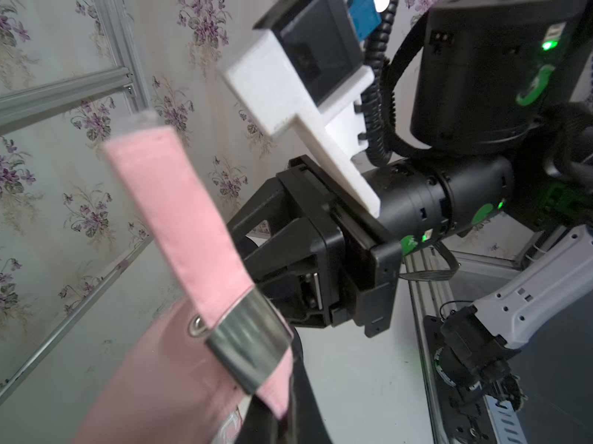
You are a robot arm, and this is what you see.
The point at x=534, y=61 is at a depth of 10.7 cm.
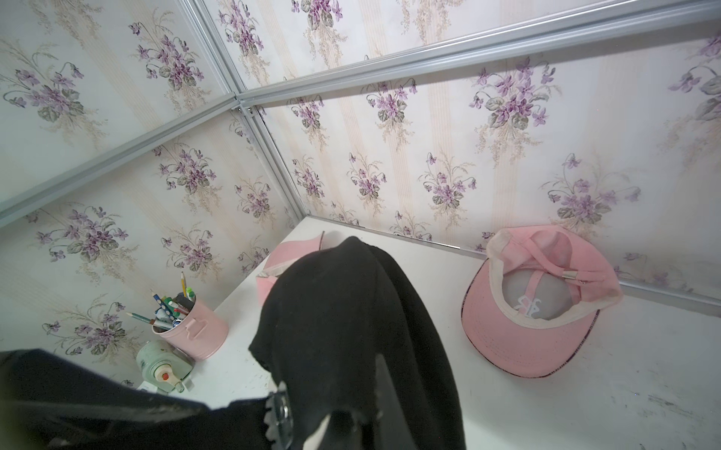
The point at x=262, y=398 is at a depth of 10.2 cm.
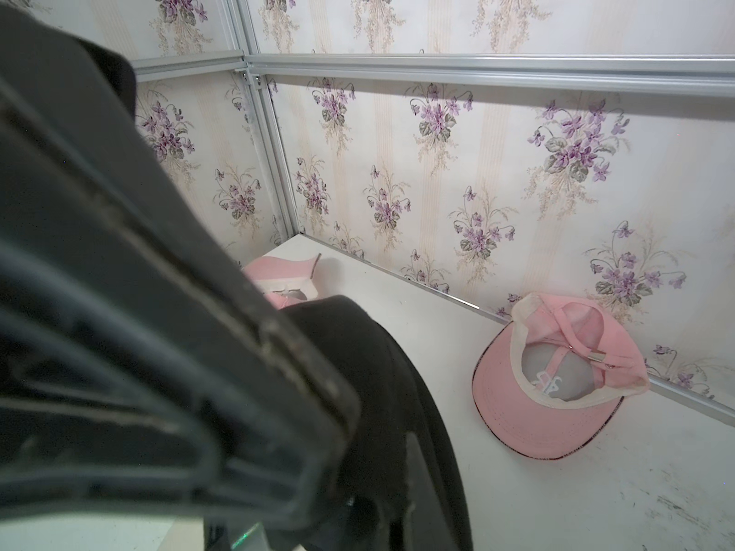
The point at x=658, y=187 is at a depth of 36.9 cm.
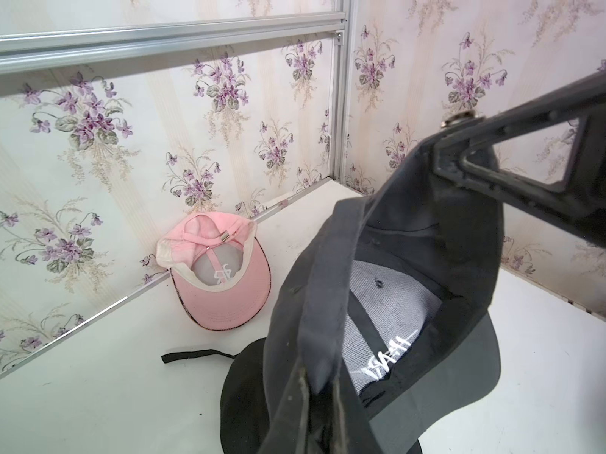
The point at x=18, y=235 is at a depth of 41.2 cm.
